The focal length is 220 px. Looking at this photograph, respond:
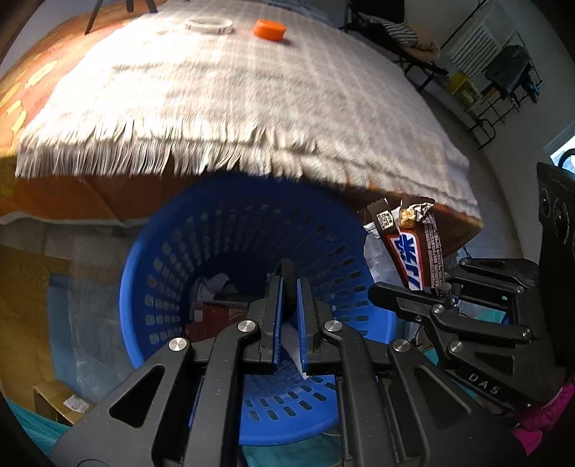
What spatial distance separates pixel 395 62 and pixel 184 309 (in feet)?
6.38

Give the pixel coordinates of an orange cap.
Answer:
(269, 29)

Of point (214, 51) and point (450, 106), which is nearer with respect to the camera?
point (214, 51)

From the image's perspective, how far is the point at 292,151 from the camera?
15.9 cm

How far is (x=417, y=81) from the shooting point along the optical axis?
1568mm

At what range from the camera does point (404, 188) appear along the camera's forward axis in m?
0.20

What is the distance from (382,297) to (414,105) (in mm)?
426

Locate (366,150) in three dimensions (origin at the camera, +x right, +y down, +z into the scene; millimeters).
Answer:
(76, -75, 198)

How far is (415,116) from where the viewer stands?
1.036 feet

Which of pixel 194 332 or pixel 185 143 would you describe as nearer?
pixel 185 143

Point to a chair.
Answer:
(388, 32)

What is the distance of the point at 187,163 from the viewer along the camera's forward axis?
130mm

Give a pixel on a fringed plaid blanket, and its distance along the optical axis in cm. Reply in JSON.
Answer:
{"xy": [251, 90], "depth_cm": 17.3}

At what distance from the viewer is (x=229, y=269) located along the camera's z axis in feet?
1.22

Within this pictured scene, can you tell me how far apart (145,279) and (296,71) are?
26.4cm

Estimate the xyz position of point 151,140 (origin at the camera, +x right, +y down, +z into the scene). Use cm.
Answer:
(-9.3, -5.9, 12.2)

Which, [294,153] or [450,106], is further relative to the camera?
[450,106]

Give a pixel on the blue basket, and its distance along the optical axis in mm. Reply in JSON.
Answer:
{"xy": [143, 280], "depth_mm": 151}

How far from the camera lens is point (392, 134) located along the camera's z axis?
23.7 centimetres

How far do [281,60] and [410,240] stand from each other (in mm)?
245

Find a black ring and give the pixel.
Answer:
(287, 273)

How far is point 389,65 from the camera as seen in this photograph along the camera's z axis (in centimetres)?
44.0
